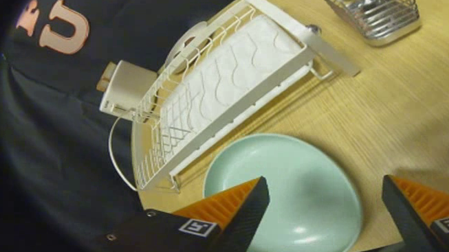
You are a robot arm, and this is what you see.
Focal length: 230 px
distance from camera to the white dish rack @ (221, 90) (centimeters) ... 39
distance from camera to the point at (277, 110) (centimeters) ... 28
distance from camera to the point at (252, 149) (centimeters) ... 27
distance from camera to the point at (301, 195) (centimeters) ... 21
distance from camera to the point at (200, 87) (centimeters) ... 46
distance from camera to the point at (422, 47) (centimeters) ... 15
